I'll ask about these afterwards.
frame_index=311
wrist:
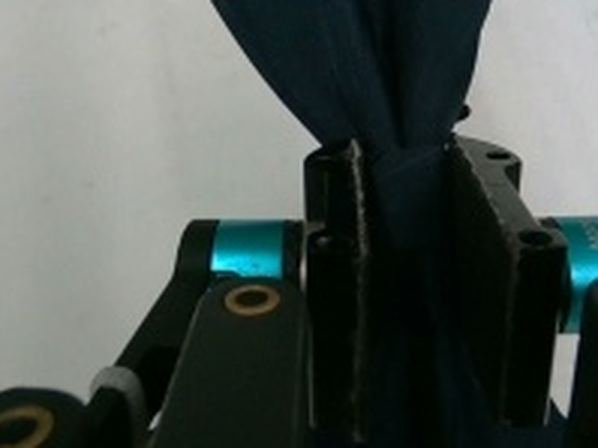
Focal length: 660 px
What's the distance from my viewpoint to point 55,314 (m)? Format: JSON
{"value_m": 0.206}
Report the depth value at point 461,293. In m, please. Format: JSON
{"value_m": 0.096}
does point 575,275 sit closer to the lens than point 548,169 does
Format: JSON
{"value": true}
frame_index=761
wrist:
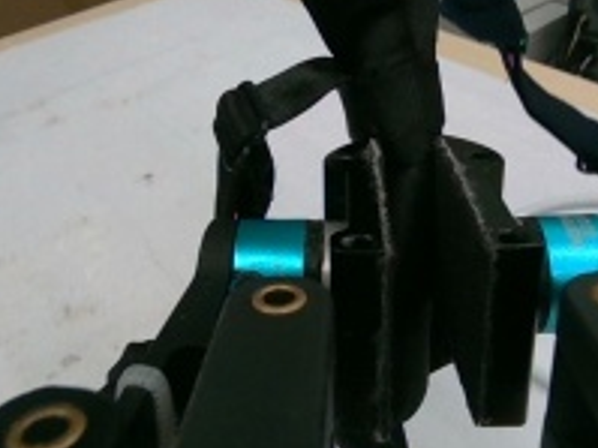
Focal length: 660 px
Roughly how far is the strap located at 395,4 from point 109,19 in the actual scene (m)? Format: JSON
{"value_m": 0.621}
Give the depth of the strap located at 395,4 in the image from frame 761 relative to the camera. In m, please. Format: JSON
{"value_m": 0.096}
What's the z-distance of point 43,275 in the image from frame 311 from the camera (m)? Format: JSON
{"value_m": 0.210}
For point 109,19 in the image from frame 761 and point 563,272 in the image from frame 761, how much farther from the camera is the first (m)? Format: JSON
{"value_m": 0.577}
